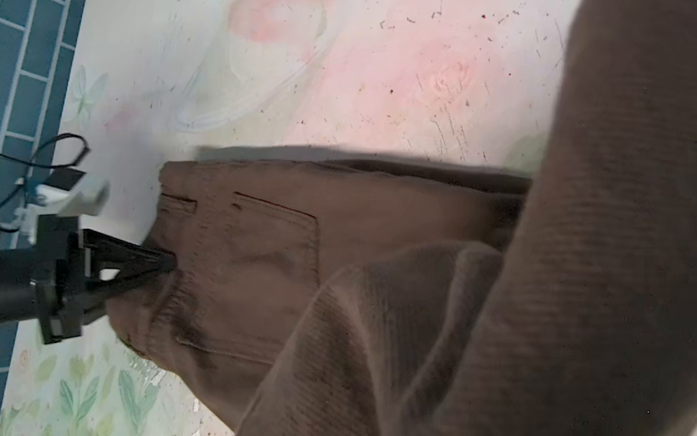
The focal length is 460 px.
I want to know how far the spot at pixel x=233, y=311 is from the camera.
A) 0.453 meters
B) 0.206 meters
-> A
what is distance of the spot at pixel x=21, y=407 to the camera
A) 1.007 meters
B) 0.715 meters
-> B
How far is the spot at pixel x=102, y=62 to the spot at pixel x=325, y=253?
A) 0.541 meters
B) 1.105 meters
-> A
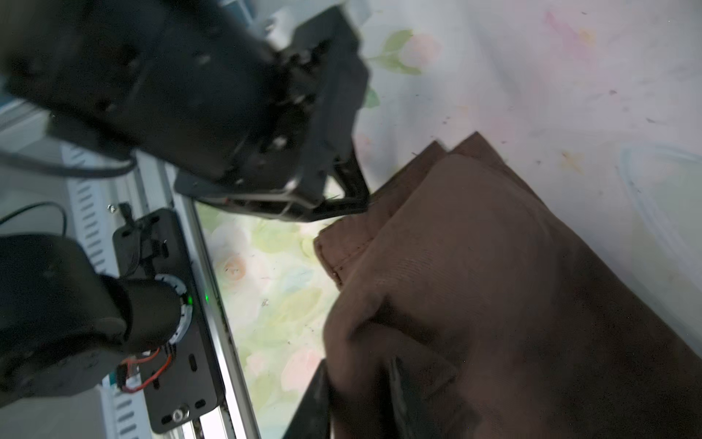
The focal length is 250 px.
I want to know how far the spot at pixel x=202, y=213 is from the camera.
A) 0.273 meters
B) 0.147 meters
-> A
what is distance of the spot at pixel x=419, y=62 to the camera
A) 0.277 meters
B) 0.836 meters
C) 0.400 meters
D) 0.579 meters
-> A
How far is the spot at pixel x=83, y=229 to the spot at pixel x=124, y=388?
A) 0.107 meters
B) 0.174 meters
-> B
